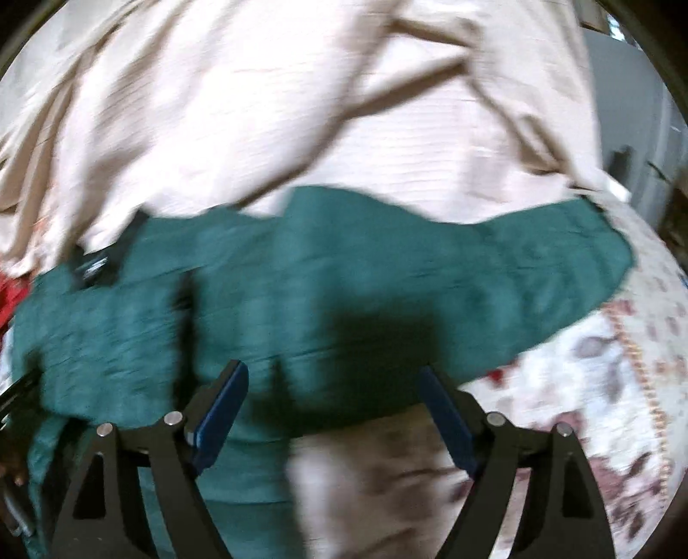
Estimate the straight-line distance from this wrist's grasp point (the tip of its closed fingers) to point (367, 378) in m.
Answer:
0.043

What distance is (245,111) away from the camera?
8.94 inches

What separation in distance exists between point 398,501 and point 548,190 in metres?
0.402

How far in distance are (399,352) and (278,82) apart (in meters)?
0.285

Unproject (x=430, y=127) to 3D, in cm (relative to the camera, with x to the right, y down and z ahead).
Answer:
(11.2, -19.0, 24.3)

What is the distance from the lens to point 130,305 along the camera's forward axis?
0.208 metres

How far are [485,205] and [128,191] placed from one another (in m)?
0.460

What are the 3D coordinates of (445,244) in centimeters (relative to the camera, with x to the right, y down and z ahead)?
(9.9, -4.4, 21.4)

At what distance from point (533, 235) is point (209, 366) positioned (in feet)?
1.032

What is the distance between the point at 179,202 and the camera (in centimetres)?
26.3

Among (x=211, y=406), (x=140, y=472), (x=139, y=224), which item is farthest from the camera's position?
(x=139, y=224)

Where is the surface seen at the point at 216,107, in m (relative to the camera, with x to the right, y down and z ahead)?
(-0.139, -0.222, 0.233)

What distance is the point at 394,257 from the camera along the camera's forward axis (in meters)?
0.177

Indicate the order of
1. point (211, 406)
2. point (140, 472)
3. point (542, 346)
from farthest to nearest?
point (542, 346)
point (140, 472)
point (211, 406)

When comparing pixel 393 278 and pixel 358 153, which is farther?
pixel 358 153

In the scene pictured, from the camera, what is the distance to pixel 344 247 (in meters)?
0.167

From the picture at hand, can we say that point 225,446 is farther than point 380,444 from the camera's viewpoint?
No

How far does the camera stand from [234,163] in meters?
0.243

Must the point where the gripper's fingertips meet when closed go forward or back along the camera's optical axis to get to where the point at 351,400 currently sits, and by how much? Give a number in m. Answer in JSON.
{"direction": "forward", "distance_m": 0.030}

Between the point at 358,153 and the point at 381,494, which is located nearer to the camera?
the point at 381,494

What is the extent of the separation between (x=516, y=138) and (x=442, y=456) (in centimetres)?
36.6

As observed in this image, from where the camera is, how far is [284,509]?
12.7cm

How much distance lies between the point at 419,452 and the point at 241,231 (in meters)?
0.238

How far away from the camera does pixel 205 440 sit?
66 mm

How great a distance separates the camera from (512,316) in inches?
7.73

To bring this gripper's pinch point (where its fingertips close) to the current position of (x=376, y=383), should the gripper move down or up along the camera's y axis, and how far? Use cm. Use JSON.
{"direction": "down", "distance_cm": 2.2}

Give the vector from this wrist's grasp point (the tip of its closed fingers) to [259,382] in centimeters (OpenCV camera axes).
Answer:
(-4.7, 2.0, 2.6)
